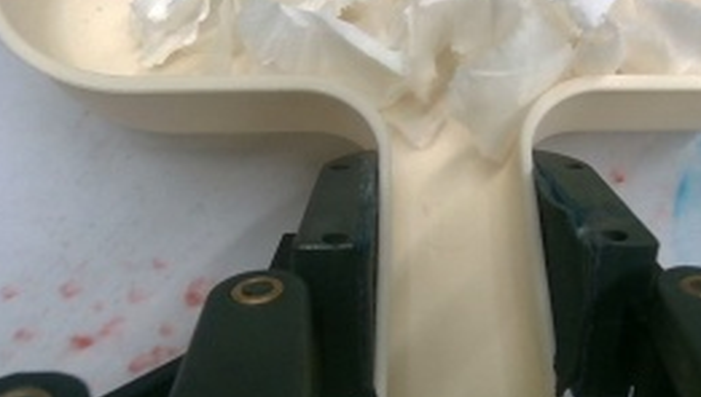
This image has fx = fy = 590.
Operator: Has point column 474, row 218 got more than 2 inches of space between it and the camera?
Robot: yes
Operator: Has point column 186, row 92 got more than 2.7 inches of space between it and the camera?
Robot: yes
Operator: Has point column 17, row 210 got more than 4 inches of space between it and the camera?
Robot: yes
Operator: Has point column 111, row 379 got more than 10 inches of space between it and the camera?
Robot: no
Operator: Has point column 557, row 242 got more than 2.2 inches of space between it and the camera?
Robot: yes
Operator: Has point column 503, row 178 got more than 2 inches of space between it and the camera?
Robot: yes
